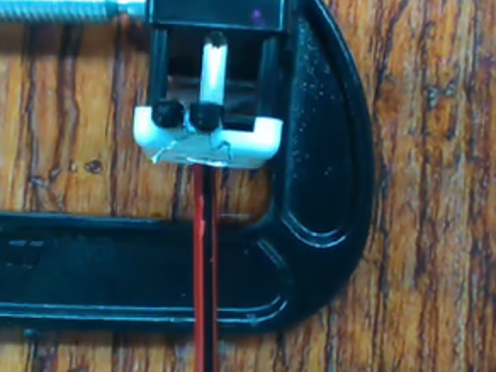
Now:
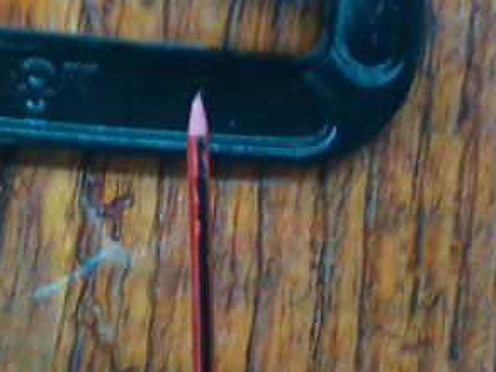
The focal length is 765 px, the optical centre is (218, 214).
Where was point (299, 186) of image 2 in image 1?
[257, 349]
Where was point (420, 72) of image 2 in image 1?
[374, 227]
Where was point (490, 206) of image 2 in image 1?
[452, 362]
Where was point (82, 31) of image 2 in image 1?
[28, 202]
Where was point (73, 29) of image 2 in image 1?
[19, 200]
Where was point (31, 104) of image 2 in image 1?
out of view
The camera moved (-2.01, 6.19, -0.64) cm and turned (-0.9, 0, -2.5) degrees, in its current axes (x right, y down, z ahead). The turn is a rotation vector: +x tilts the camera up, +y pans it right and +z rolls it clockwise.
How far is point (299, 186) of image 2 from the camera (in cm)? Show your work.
In image 1: (257, 349)
Lens distortion: small
Corrected for the turn = (257, 349) rotated by (0.9, 0, 2.5) degrees = (251, 338)
Shift in y = 338 - 186 = 152 px
Pixels from centre = 338 - 214 = 124 px
Depth = (focal length * move down - pixels from centre * move ahead) / shift = (765 * 6.19 - 124 * (-0.64)) / 152 = (4735.35 - (-79.36)) / 152 = 4814.71 / 152 = 31.7 cm
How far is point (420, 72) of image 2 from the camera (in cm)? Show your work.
In image 1: (374, 227)
Lens distortion: small
Corrected for the turn = (374, 227) rotated by (0.9, 0, 2.5) degrees = (374, 222)
Shift in y = 222 - 72 = 150 px
Pixels from centre = 222 - 214 = 8 px
Depth = (focal length * move down - pixels from centre * move ahead) / shift = (765 * 6.19 - 8 * (-0.64)) / 150 = (4735.35 - (-5.12)) / 150 = 4740.47 / 150 = 31.6 cm
